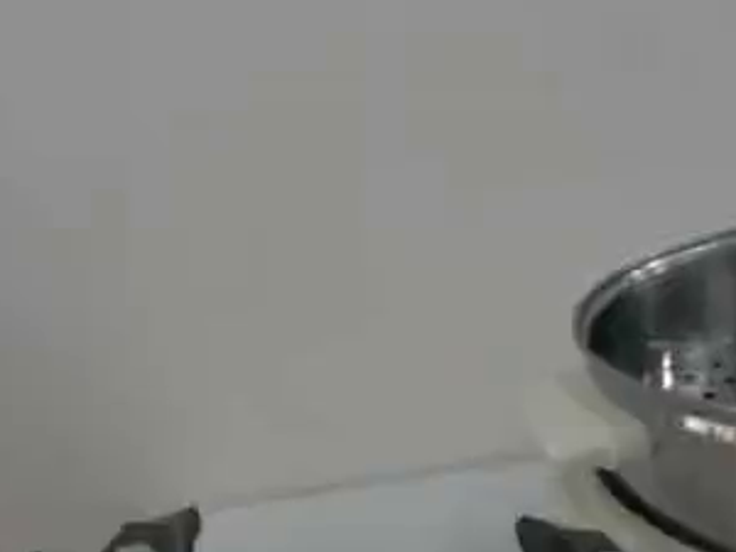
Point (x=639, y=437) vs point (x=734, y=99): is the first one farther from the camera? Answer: No.
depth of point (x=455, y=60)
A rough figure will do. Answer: It's 654 mm away.
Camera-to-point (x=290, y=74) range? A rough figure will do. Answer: 662 mm or so.
